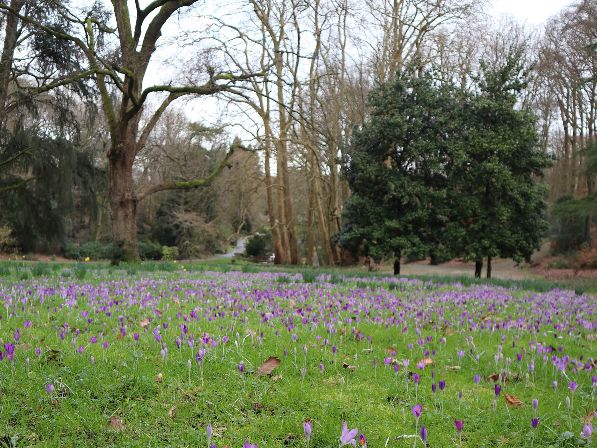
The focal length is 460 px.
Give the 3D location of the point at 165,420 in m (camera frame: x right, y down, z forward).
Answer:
(-0.64, 0.95, 2.20)

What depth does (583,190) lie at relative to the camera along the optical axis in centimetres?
3775

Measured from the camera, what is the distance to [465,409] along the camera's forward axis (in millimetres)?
2638

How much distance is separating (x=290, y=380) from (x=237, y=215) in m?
31.6

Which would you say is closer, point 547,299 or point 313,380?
point 313,380

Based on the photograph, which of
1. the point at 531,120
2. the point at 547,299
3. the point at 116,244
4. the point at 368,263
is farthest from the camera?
the point at 368,263

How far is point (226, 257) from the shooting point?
1784 inches

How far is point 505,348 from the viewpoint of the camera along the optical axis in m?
4.20

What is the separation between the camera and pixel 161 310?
476 centimetres

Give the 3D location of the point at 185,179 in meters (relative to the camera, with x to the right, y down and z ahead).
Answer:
(-4.45, -1.73, 17.97)

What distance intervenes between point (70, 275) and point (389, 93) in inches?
652

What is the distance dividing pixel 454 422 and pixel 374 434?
20.2 inches

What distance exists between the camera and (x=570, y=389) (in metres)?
3.07

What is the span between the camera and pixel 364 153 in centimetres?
2078

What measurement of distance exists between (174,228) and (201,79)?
726 inches

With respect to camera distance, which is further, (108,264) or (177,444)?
(108,264)

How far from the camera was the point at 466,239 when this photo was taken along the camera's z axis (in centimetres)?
1995

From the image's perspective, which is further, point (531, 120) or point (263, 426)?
point (531, 120)

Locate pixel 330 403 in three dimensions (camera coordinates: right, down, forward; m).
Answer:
(0.17, 0.97, 2.52)

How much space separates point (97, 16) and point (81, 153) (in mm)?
8626

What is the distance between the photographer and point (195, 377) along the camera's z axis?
280 centimetres

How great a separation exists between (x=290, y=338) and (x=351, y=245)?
57.5 feet

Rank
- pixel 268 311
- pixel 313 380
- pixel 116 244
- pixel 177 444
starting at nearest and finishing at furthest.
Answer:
1. pixel 177 444
2. pixel 313 380
3. pixel 268 311
4. pixel 116 244
